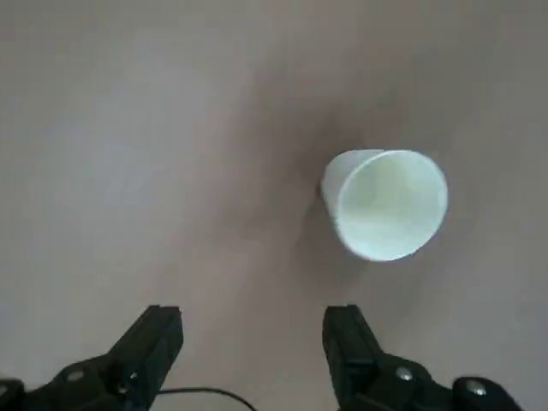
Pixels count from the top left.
Prompt: Can you tell me whether the point at (417, 207) or the point at (255, 348) is closer to the camera?
Response: The point at (417, 207).

Prompt: Please estimate how far the point at (255, 348) lies from the cream-white plastic cup at (392, 205).
Response: 19.7 cm.

Prompt: I'd like the distance from the camera to the cream-white plastic cup at (392, 205).
Response: 27.8 cm.

Prompt: Estimate the camera's range to the point at (438, 140).
Response: 29.7 cm.

Prompt: How far into the scene is the point at (169, 187), counting from the camera?
Response: 28.0 cm.

